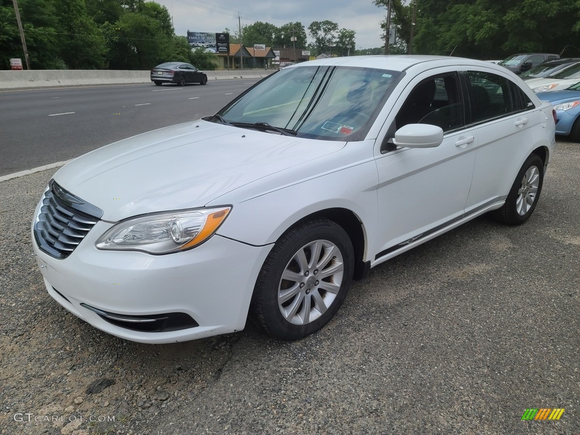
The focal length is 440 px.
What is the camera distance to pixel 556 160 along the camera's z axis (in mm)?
7352

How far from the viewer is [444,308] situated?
118 inches

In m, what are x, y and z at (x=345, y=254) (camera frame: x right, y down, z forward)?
(0.34, 0.22, 2.71)

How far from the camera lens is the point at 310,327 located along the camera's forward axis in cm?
264

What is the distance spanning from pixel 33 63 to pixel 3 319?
3474 cm

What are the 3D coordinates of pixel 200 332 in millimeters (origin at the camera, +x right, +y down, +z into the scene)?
(-450, 578, 2209)

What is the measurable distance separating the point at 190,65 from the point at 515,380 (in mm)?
28457

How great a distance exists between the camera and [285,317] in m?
2.48

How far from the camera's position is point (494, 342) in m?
2.64

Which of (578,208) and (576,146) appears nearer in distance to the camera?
(578,208)

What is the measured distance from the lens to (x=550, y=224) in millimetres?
4551

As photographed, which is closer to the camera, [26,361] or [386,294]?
[26,361]

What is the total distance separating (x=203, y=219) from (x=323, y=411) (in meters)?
1.09

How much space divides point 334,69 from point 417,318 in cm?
195

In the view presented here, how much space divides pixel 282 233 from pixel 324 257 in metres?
0.41

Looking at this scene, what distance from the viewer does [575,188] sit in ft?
19.0

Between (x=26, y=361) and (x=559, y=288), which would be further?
(x=559, y=288)

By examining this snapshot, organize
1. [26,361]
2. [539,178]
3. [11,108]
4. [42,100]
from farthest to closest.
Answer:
[42,100] > [11,108] > [539,178] > [26,361]

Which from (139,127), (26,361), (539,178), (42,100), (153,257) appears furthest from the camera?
(42,100)

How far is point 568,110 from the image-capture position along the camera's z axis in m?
8.70

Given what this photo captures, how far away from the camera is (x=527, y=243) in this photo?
13.4 feet

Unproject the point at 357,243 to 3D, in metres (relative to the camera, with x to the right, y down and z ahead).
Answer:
(0.44, 0.17, 2.86)

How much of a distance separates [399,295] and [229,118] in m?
1.92
